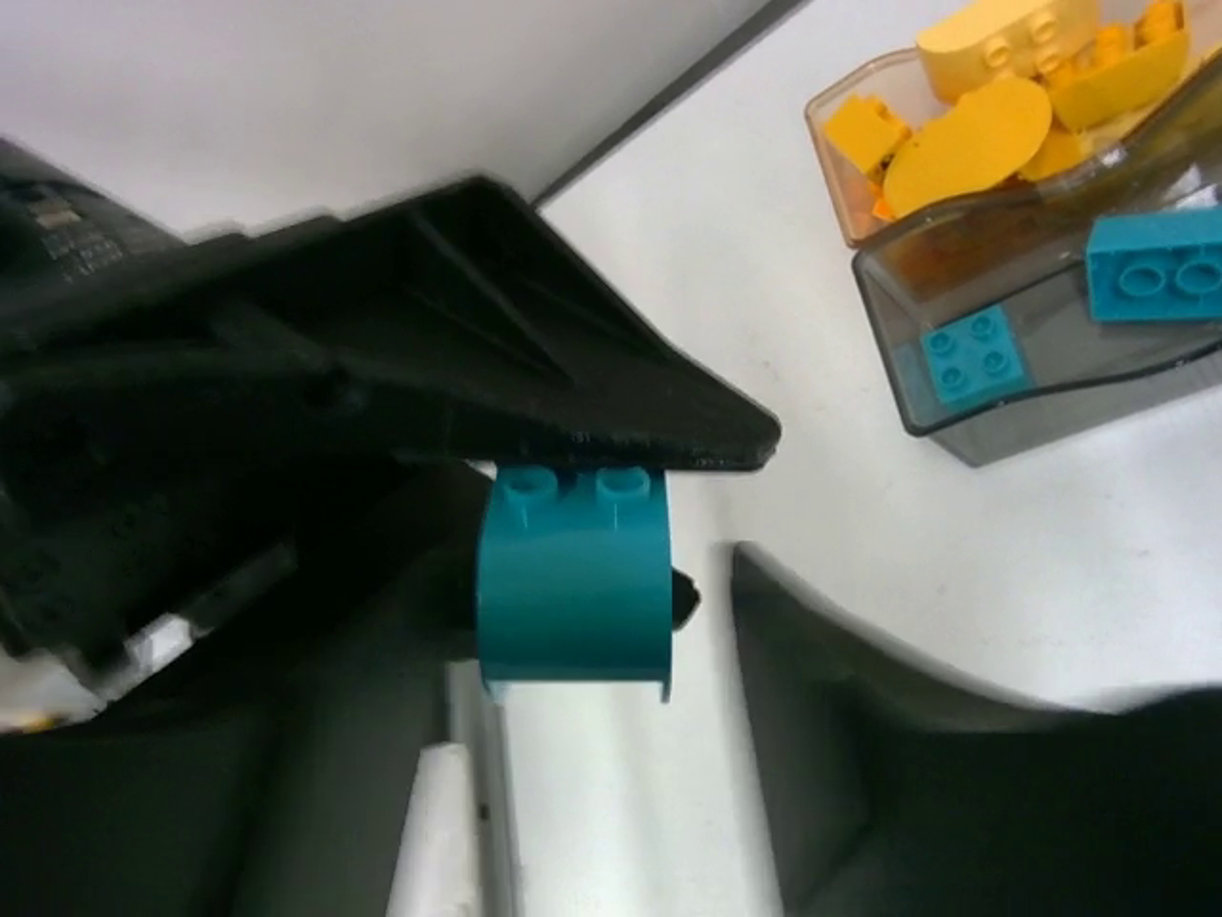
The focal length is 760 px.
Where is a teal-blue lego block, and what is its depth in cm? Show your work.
Location: (1152, 262)
Opposite edges: (1153, 212), (1156, 319)
Apparent size = sqrt((1156 - 1153)^2 + (319 - 212)^2) = 107 px
Actual size: about 3.7 cm
Distance = focal length * actual size / apparent size = 760 * 3.7 / 107 = 26.3 cm
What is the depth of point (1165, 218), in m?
0.25
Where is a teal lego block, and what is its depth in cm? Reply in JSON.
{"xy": [974, 354], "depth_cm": 29.0}
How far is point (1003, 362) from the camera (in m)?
0.28
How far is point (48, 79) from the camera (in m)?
0.47
